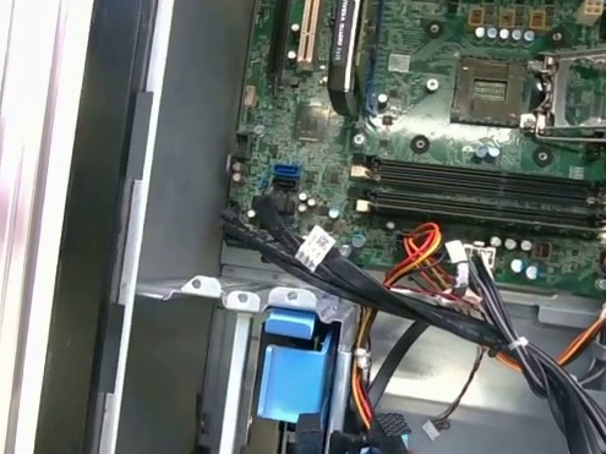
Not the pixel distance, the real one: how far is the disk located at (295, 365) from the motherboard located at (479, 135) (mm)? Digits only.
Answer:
205
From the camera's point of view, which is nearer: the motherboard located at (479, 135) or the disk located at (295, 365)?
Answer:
disk
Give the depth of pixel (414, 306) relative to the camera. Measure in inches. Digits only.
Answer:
9.6
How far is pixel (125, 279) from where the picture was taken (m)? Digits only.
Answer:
0.174
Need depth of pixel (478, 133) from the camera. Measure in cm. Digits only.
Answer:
30.5
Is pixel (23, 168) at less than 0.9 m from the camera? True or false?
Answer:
True
